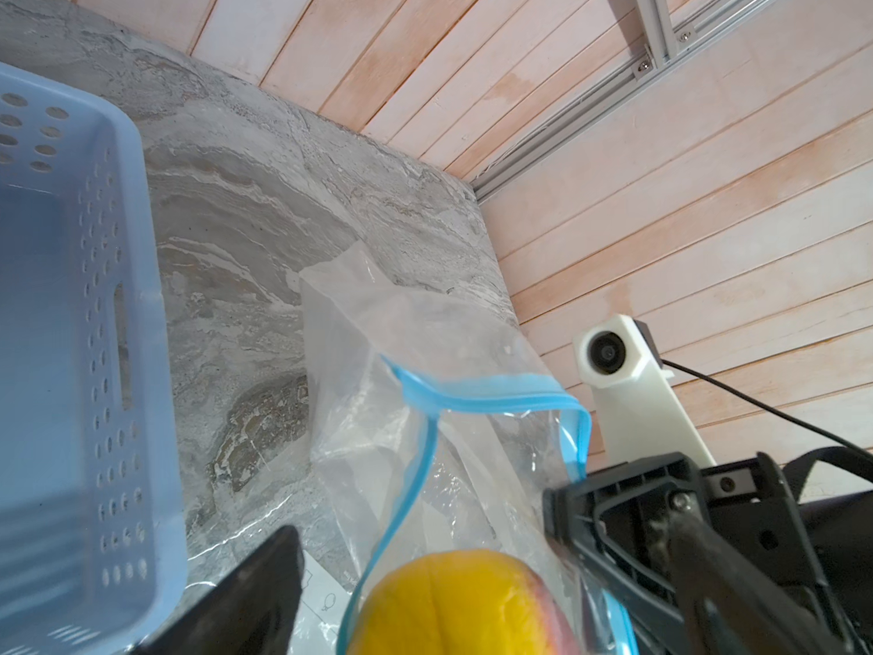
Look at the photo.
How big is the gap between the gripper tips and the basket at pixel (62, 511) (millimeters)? 253 millimetres
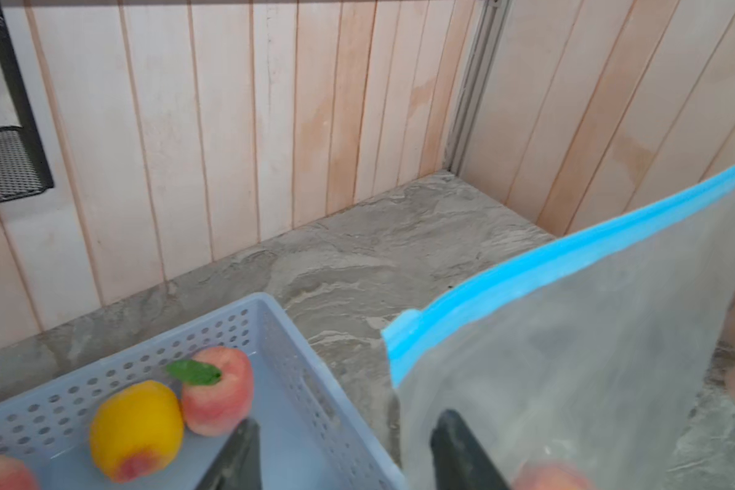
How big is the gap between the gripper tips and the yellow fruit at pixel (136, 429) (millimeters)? 336 millimetres
